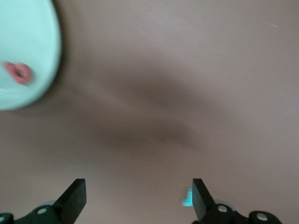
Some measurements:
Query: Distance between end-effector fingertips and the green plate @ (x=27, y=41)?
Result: around 0.220 m
